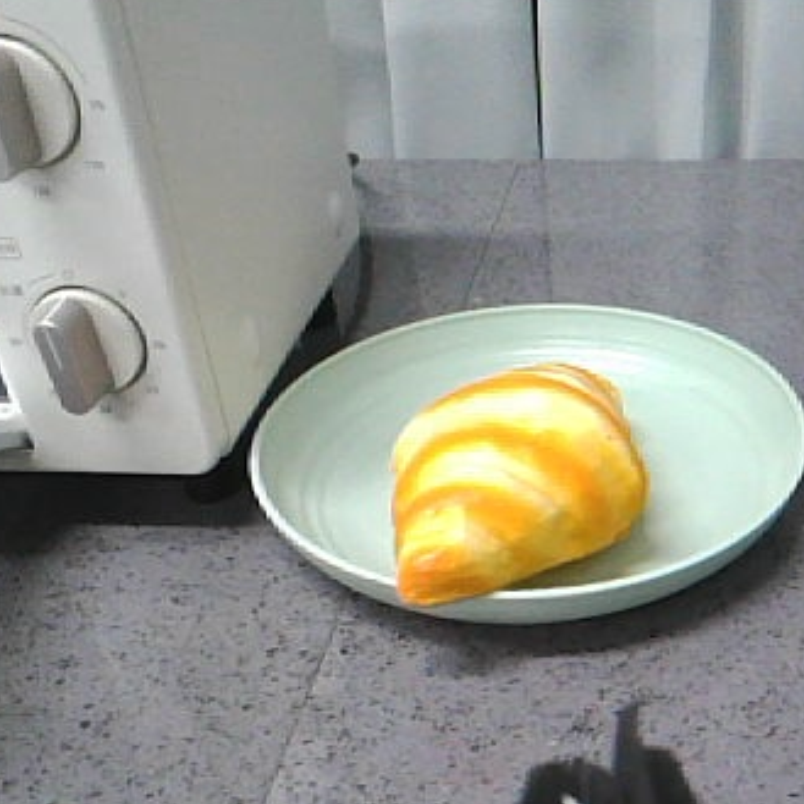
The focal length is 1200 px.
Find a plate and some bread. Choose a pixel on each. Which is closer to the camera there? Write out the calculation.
Plate: pixel (719, 421), depth ≈ 45.7 cm
Bread: pixel (519, 470), depth ≈ 35.4 cm
Comparison: 35.4 < 45.7
Closer: bread
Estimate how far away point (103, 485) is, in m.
0.455
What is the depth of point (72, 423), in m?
0.401
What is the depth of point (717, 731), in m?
0.343
